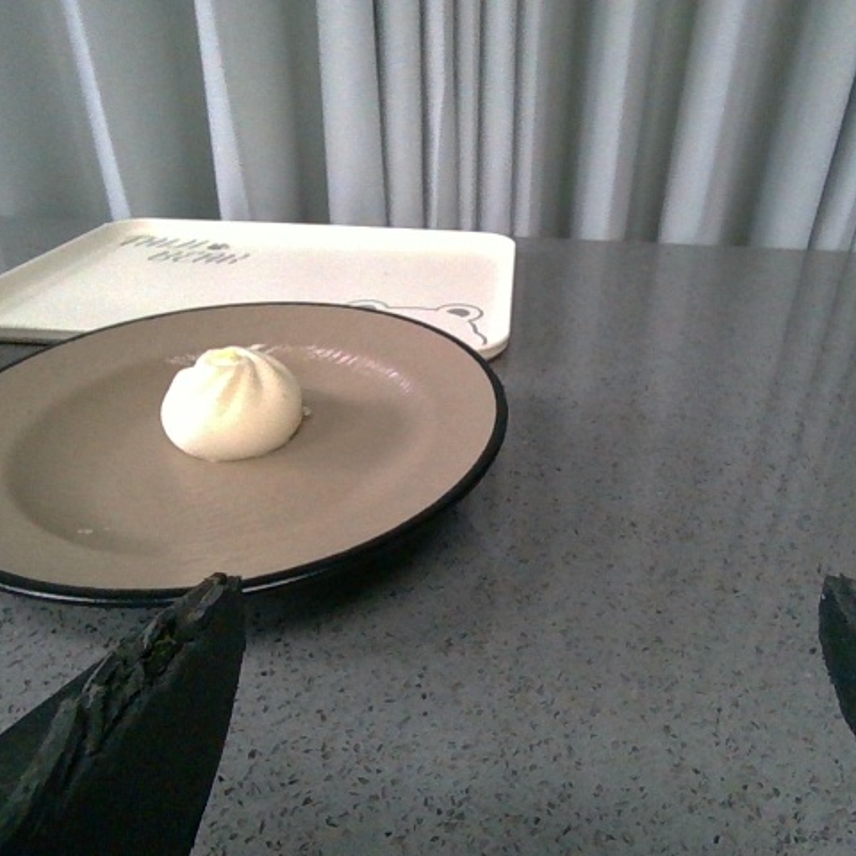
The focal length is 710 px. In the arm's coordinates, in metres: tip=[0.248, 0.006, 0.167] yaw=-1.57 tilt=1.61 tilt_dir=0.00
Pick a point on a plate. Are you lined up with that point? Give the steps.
Plate: at (65, 519)
Spot straight below the gripper: below the image
Gap right in the image: about -0.154 m
Gap up in the image: about 0.135 m
Image right, in the arm's axes = (cos(yaw), sin(yaw)) = (cos(-1.57), sin(-1.57)) = (0.001, -1.000)
Image up, in the arm's axes = (-sin(yaw), cos(yaw)) = (1.000, 0.001)
Move = gap right * image right + gap up * image up = -0.154 * (0.001, -1.000) + 0.135 * (1.000, 0.001) = (0.135, 0.154) m
Target = tip + move = (0.248, 0.006) + (0.135, 0.154) = (0.383, 0.160) m
Length of the move = sqrt(0.135^2 + 0.154^2) = 0.205 m
Lined up (within 0.02 m)? 0.205 >= 0.02, so no
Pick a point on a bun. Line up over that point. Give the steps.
Bun: at (234, 402)
Spot straight below the gripper: below the image
Gap right in the image: about -0.100 m
Gap up in the image: about 0.182 m
Image right, in the arm's axes = (cos(yaw), sin(yaw)) = (cos(-1.57), sin(-1.57)) = (0.001, -1.000)
Image up, in the arm's axes = (-sin(yaw), cos(yaw)) = (1.000, 0.001)
Move = gap right * image right + gap up * image up = -0.100 * (0.001, -1.000) + 0.182 * (1.000, 0.001) = (0.182, 0.100) m
Target = tip + move = (0.248, 0.006) + (0.182, 0.100) = (0.430, 0.106) m
Length of the move = sqrt(0.182^2 + 0.100^2) = 0.208 m
Lined up already (within 0.02 m)? 0.208 >= 0.02, so no
